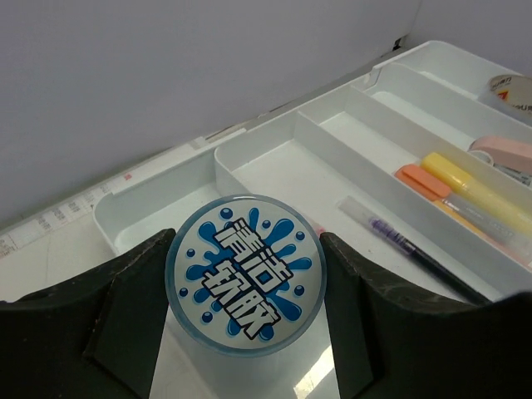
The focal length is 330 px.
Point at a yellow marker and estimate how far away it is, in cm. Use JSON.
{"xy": [462, 183], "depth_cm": 27.7}
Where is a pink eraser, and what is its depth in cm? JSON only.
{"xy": [512, 154], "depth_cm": 27.9}
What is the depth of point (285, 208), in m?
0.134
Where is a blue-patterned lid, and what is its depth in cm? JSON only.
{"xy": [246, 276], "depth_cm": 12.4}
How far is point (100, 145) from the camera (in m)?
0.279
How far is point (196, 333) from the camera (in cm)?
11.6
